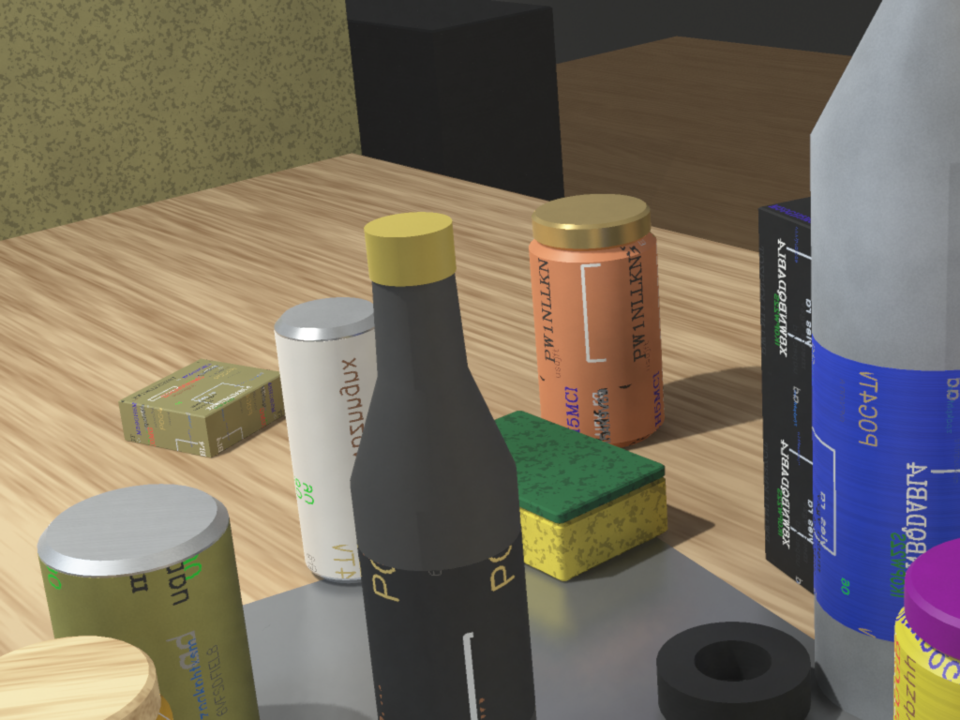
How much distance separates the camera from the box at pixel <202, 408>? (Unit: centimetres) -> 95.9
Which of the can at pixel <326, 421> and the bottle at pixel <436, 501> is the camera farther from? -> can
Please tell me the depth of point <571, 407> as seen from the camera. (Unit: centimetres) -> 91.2
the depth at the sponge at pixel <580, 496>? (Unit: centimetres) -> 78.0
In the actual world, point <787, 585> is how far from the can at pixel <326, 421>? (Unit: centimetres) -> 23.1
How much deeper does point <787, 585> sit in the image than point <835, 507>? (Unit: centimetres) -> 12.8
